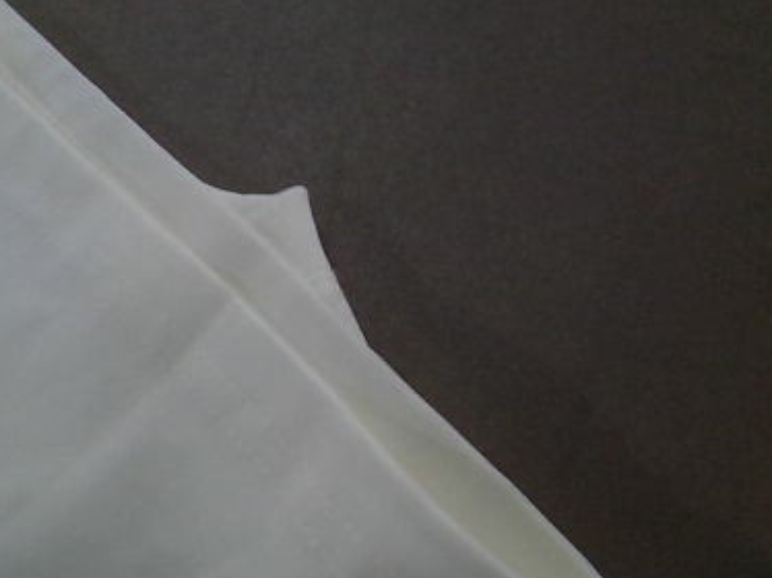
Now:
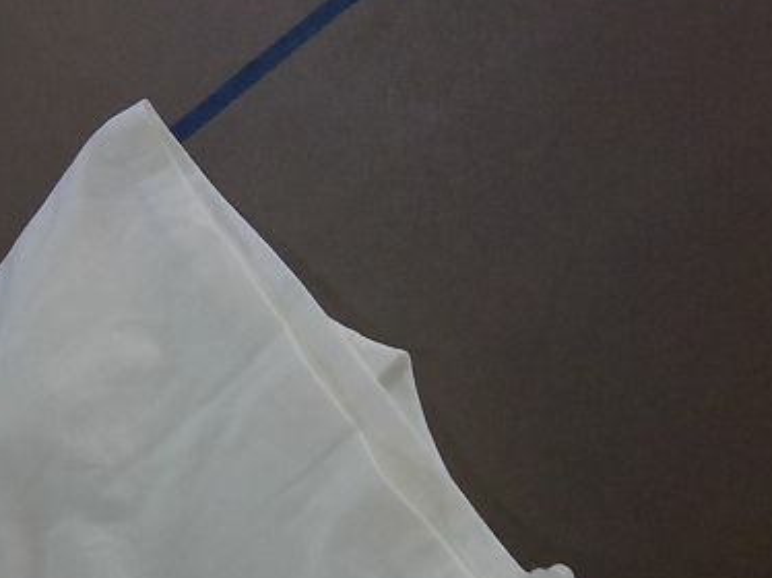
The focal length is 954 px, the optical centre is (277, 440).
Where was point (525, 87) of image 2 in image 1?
out of view
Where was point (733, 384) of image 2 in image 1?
out of view
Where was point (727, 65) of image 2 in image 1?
out of view
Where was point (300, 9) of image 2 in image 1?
out of view
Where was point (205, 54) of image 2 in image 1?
out of view
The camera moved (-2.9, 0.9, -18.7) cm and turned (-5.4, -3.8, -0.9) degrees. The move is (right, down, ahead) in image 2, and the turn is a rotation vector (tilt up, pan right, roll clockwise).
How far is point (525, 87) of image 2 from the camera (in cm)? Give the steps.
Match in image 1: out of view, so can't triangulate
Depth by eye ~ 37.8 cm
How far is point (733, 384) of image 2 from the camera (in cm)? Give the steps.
Match in image 1: out of view, so can't triangulate
Depth by eye ~ 32.8 cm
